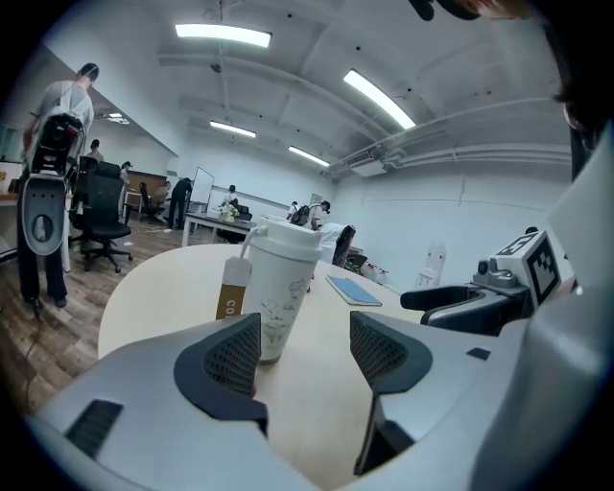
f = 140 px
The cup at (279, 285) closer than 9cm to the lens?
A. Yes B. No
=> B
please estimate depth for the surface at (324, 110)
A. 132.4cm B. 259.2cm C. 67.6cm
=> B
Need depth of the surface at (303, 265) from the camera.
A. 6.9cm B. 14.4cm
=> B
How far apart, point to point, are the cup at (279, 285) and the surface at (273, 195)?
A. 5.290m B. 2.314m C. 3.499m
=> A
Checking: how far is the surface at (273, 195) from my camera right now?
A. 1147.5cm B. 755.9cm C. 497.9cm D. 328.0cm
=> C
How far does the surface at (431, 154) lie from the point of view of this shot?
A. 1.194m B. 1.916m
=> B
